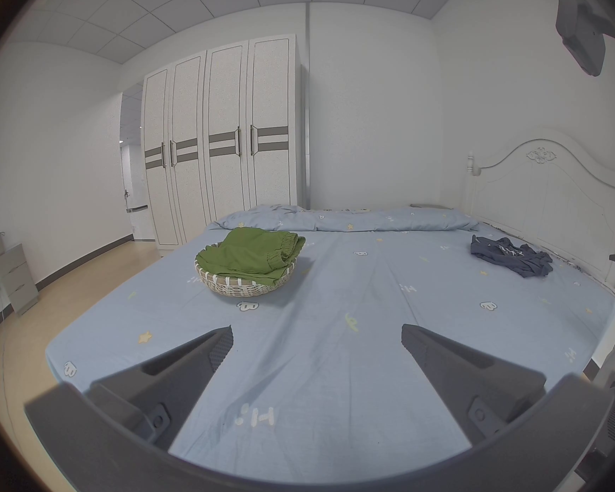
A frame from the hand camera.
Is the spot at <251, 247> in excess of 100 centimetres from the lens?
no
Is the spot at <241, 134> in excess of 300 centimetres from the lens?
no
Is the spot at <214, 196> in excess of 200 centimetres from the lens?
no
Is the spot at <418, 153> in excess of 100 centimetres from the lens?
yes
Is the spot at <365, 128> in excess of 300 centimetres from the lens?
no
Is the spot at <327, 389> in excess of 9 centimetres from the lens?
yes
